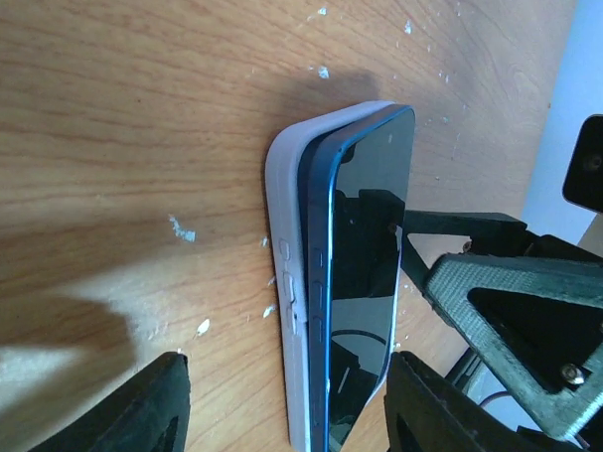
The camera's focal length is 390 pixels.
shift to point the jaws at the blue-edged phone:
2.0 cm right / 3.8 cm up
axial distance tip to the blue-edged phone:
4.2 cm
